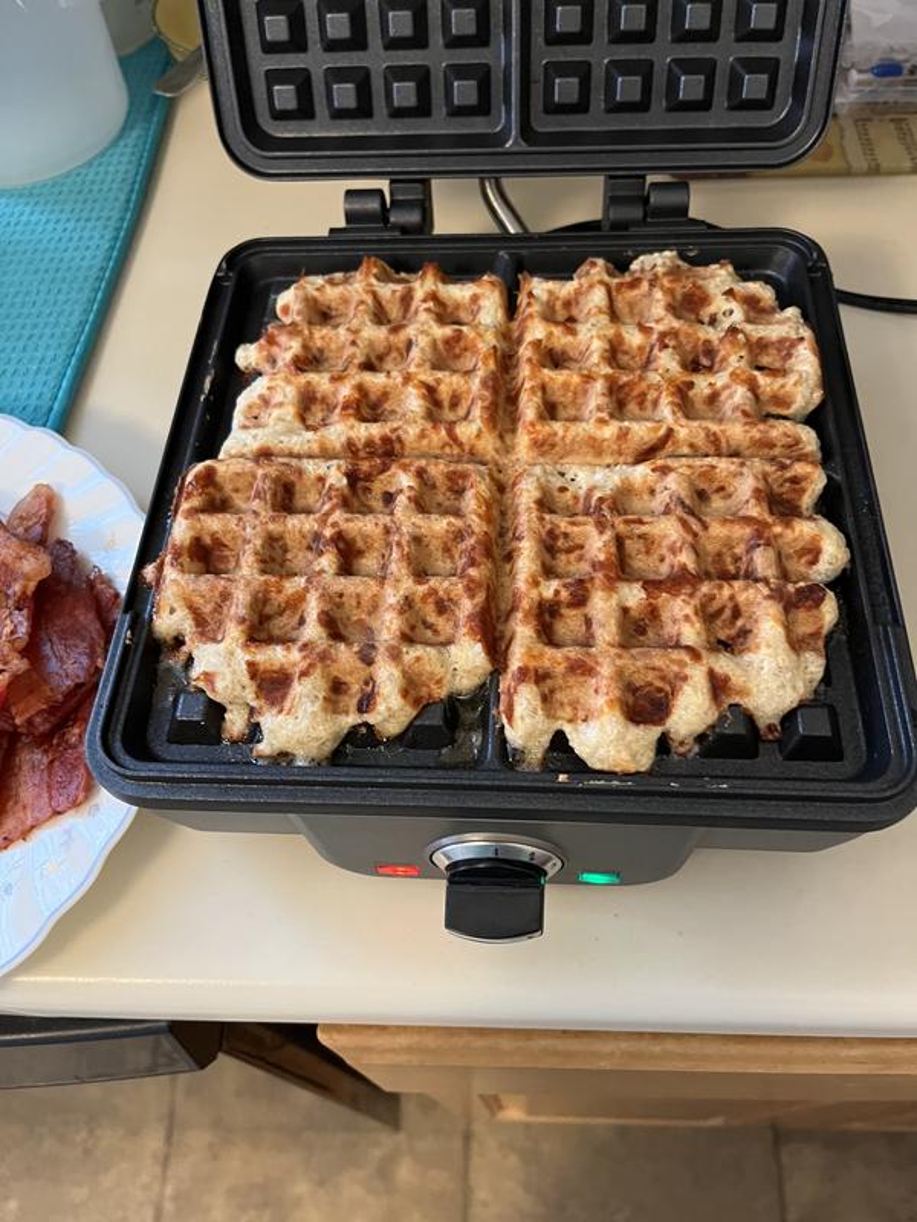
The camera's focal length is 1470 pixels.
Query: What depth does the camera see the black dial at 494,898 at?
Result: 45.4 centimeters
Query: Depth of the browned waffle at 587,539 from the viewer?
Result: 48.6 centimeters
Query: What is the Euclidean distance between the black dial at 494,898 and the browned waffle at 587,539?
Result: 12.1 centimeters
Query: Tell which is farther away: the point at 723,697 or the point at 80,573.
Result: the point at 80,573
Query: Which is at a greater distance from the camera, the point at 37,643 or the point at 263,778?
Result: the point at 37,643
